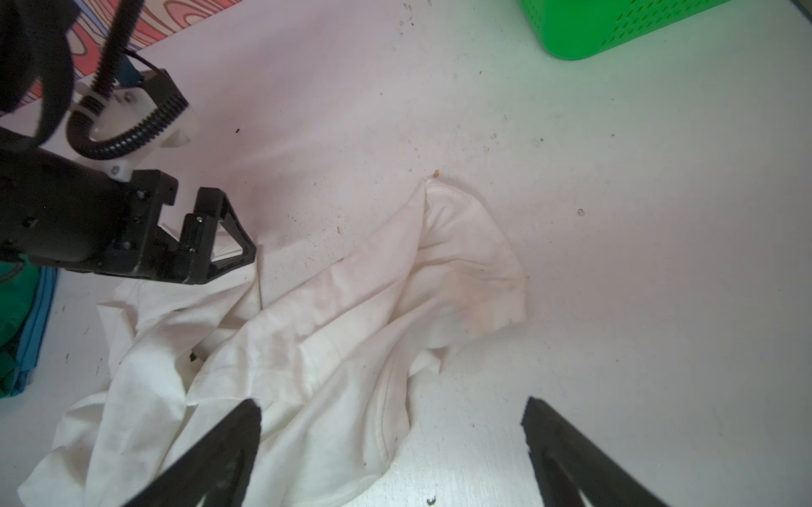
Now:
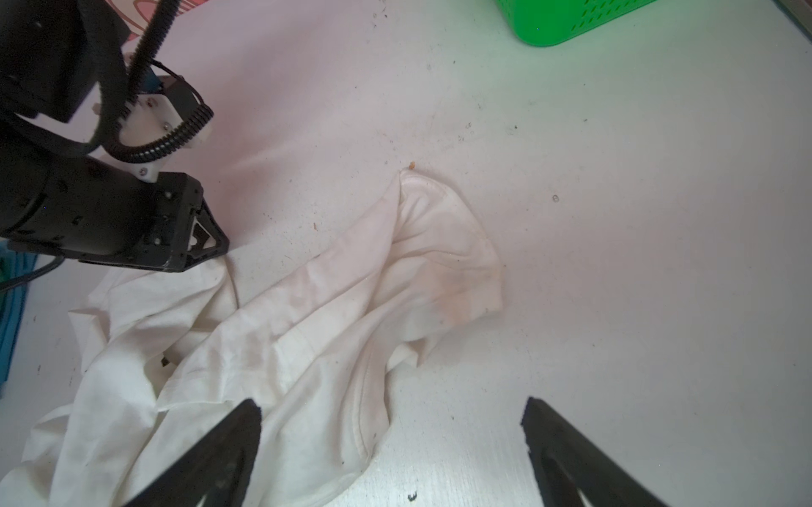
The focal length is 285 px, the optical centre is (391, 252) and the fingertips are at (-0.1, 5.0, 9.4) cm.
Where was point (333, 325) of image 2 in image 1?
[359, 330]
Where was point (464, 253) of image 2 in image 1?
[488, 263]
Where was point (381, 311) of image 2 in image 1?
[408, 318]
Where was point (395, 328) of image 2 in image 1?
[420, 335]
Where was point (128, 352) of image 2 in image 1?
[159, 347]
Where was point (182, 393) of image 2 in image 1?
[210, 388]
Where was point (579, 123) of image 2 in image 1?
[605, 137]
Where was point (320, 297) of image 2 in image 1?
[344, 301]
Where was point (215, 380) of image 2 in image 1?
[243, 378]
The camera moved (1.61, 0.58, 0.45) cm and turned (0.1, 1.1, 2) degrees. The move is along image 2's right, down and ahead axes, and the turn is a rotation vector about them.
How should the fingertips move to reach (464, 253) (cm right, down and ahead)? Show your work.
Same point in image 1: (488, 263)
Lens distortion: small
Without the rotation = (488, 263) rotated by (-0.1, -1.1, -2) degrees = (482, 260)
Disparity in x = 482 - 464 = 18 px
Pixels from centre = 482 - 391 = 91 px
Depth = (focal length · move right - pixels from centre · move ahead) / disparity = (285 · 1.61 - 91 · 0.45) / 18 = (458.85 - 40.95) / 18 = 417.9 / 18 = 23.2 cm
Right of the camera = (x - centre x) · depth / focal length = (464 - 391) · 23.2 / 285 = 5.9 cm
Down from the camera = (y - centre y) · depth / focal length = (253 - 252) · 23.2 / 285 = 0.1 cm
Offset = (right, down, depth) - fingertips = (5.9, 0.1, 23.2) - (-0.1, 5.0, 9.4) = (6.0, -4.9, 13.8) cm
Between the fingers? no
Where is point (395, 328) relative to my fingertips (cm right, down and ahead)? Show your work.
Same point in image 1: (420, 335)
Lens distortion: small
Without the rotation = (420, 335) rotated by (-0.1, -1.1, -2) degrees = (417, 334)
Disparity in x = 417 - 395 = 22 px
Pixels from centre = 417 - 391 = 26 px
Depth = (focal length · move right - pixels from centre · move ahead) / disparity = (285 · 1.61 - 26 · 0.45) / 22 = (458.85 - 11.7) / 22 = 447.15 / 22 = 20.3 cm
Right of the camera ≈ 0.3 cm
Down from the camera ≈ 5.1 cm
Offset = (right, down, depth) - fingertips = (0.3, 5.1, 20.3) - (-0.1, 5.0, 9.4) = (0.4, 0.1, 10.9) cm
Between the fingers? no
